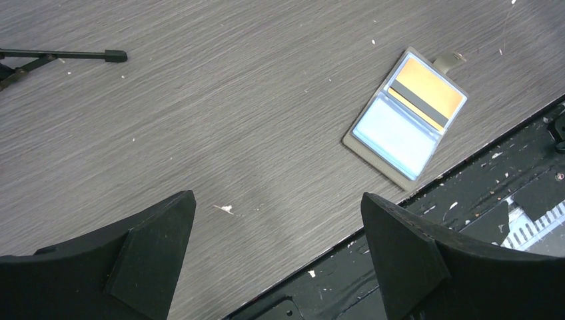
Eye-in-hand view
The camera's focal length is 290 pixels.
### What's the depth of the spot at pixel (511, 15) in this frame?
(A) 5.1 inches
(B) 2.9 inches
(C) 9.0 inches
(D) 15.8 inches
(D)

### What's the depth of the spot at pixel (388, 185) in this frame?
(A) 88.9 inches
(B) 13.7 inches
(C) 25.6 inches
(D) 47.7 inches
(B)

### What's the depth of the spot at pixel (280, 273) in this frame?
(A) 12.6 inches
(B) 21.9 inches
(A)

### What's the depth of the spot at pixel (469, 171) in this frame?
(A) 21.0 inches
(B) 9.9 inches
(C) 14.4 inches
(C)

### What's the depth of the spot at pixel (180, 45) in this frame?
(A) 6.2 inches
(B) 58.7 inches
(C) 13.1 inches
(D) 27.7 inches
(C)

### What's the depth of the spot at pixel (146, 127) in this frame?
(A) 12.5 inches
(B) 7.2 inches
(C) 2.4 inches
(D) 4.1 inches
(A)

